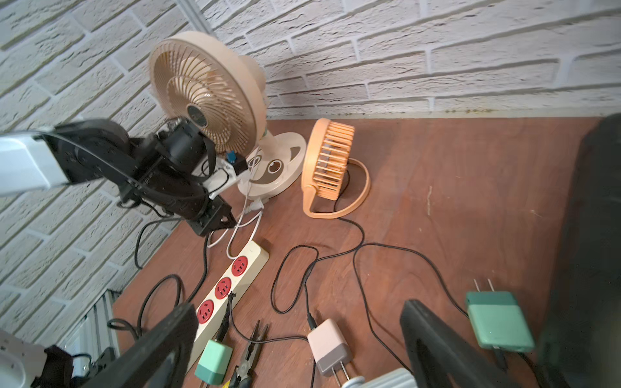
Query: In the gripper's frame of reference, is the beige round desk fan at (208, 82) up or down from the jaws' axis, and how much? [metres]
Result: up: 0.075 m
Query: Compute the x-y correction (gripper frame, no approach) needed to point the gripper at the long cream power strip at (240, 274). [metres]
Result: left: 0.111 m, down: 0.215 m
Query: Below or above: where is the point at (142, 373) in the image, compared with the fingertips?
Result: below
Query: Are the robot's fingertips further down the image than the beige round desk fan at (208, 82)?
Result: yes
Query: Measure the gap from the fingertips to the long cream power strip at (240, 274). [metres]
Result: 0.333 m
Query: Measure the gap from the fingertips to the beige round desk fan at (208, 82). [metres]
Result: 0.387 m
